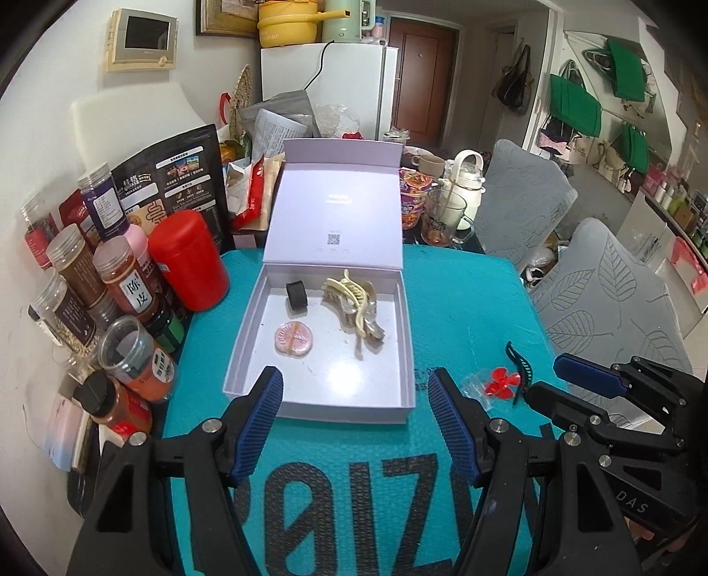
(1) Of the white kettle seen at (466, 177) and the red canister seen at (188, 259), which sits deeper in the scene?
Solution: the white kettle
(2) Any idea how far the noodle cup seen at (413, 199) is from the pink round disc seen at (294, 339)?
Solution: 37.9 centimeters
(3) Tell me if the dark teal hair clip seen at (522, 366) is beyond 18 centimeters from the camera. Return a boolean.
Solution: true
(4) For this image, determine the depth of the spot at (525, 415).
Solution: 31.9 centimeters
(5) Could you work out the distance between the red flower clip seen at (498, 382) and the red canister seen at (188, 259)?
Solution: 48.3 centimeters
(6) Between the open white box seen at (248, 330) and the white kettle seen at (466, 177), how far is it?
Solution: 53.5 centimeters
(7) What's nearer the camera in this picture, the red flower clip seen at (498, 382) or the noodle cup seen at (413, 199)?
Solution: the red flower clip
